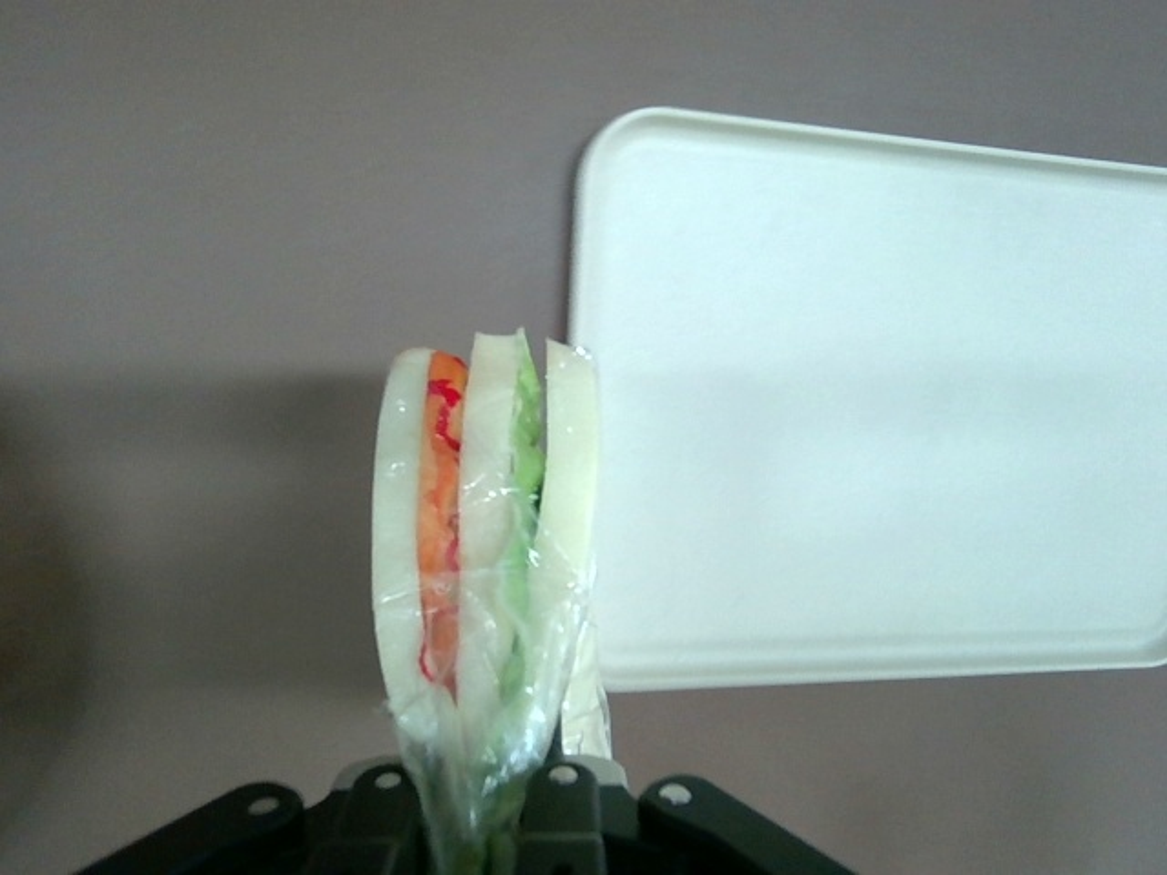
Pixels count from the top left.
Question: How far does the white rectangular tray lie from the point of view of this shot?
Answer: 35.5 cm.

